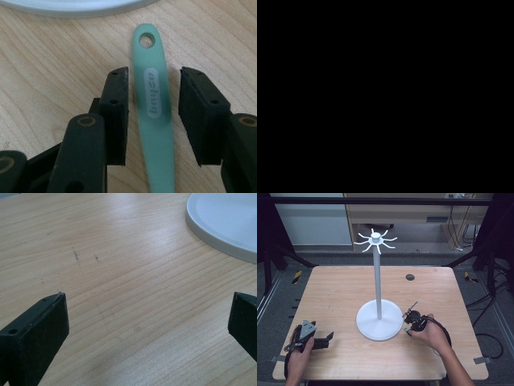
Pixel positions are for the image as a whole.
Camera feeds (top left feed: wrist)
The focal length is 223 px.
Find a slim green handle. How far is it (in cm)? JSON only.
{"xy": [155, 143], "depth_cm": 11.1}
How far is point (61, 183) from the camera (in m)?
0.05
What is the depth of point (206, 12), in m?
0.12
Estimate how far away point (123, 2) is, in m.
0.11
